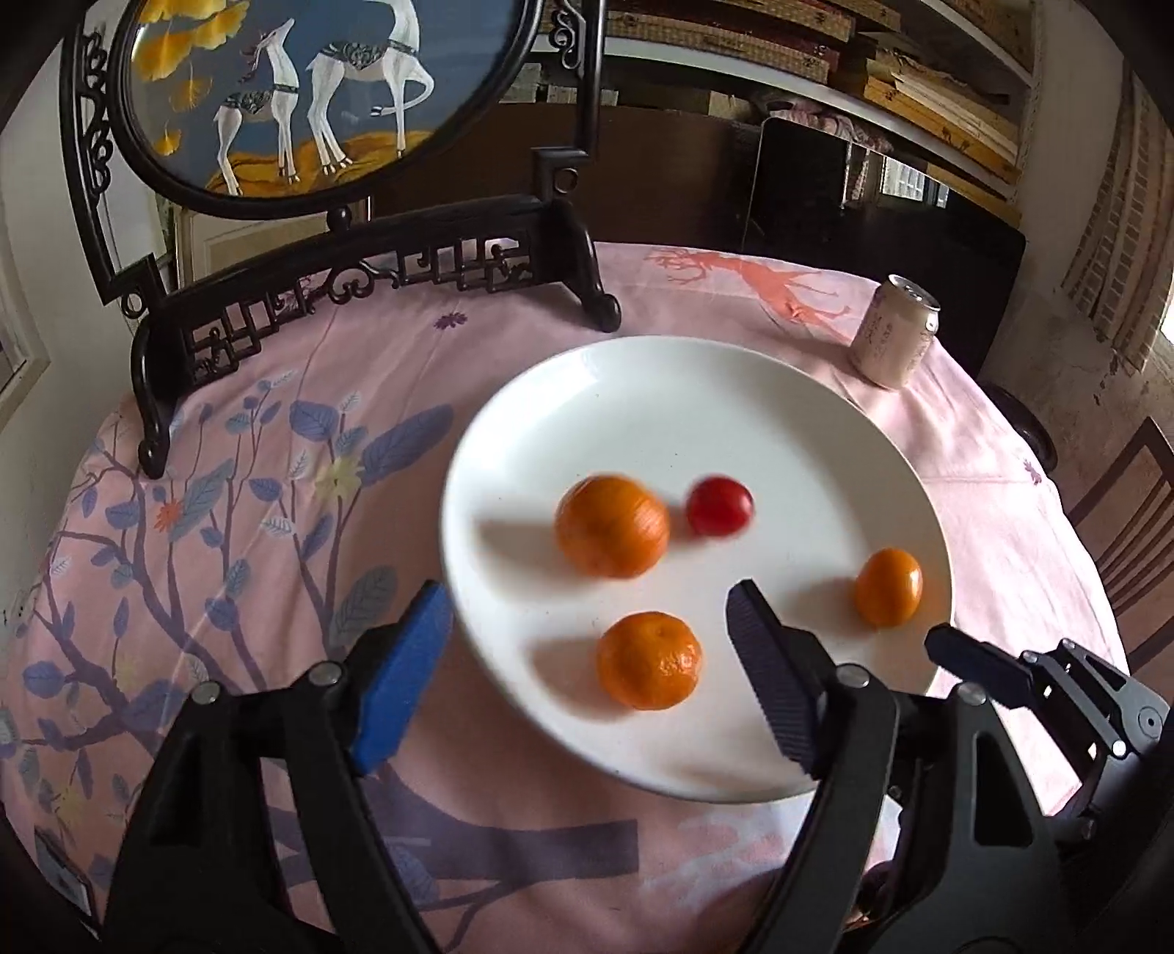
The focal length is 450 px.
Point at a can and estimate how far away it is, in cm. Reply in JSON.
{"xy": [894, 340], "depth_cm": 30.1}
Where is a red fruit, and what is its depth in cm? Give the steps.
Pixel: (720, 505)
Edges: (684, 507), (753, 507)
Size in pixels = 753 - 684 = 69 px
True size ≈ 3.3 cm
Depth = focal length × true size / size in pixels = 450 × 3.3 / 69 = 21.5 cm
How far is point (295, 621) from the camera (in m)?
0.17
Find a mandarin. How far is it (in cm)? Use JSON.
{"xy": [648, 660], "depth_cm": 14.0}
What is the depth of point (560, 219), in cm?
32.1
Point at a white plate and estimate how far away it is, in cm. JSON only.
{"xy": [660, 352], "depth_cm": 27.2}
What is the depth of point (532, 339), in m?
0.32
